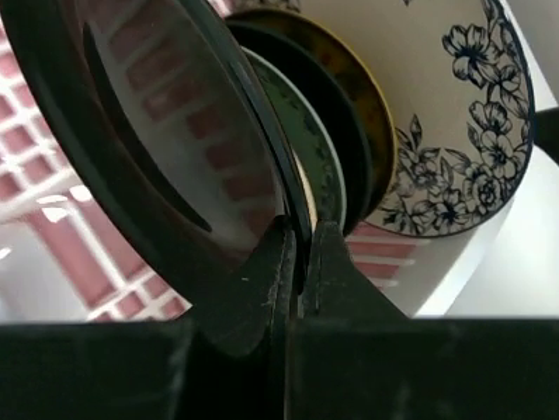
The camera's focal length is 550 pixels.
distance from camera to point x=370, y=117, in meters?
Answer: 0.294
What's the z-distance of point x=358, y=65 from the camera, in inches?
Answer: 11.4
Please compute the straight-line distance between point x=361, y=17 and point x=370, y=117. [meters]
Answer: 0.068
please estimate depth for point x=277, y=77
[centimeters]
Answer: 26.4
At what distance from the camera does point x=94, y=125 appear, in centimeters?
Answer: 20.4
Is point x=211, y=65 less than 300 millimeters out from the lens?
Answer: yes
